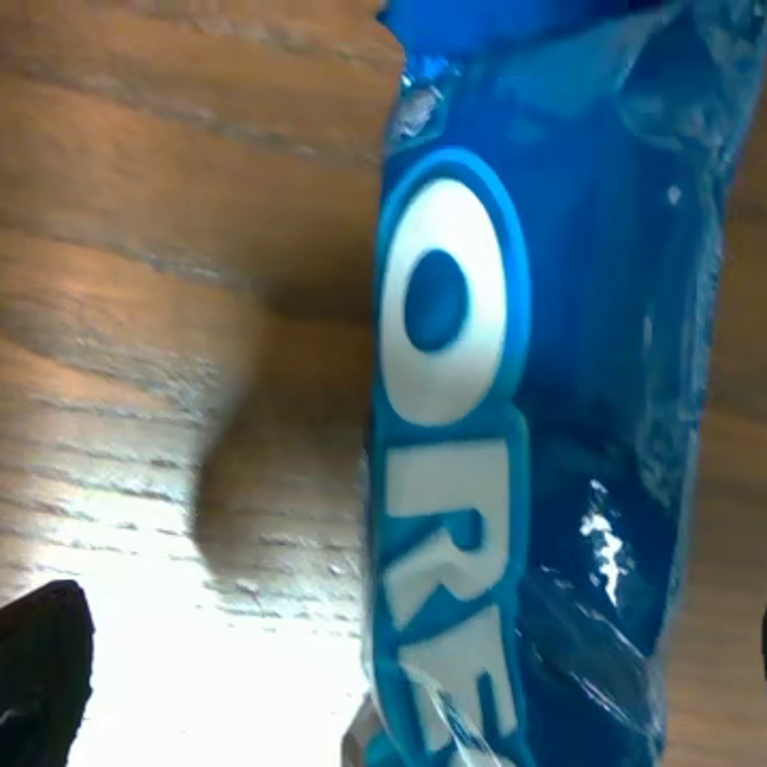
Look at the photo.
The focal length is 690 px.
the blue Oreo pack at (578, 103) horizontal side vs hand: right
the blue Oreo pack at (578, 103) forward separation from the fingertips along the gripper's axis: 7mm
